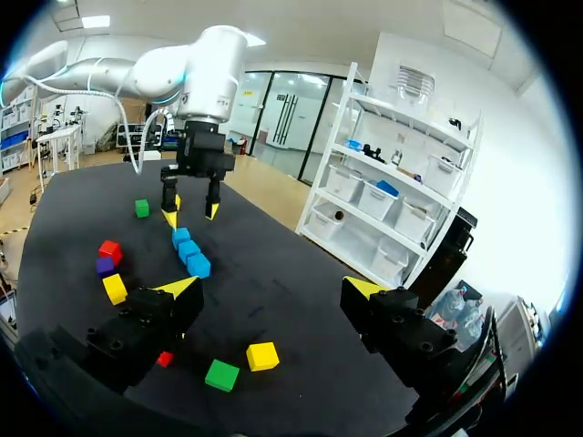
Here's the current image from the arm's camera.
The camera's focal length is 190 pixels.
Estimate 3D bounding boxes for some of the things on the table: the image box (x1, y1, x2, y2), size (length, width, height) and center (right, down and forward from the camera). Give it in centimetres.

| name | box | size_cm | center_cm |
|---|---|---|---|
| yellow cube | [246, 342, 280, 371] | [3.1, 3.1, 3.1] | [-3.4, 17.6, 19.0] |
| blue cube | [187, 253, 210, 279] | [3.5, 3.0, 3.0] | [-15.1, 8.5, 28.2] |
| blue cube | [178, 240, 200, 266] | [3.3, 3.1, 2.9] | [-18.0, 6.5, 30.1] |

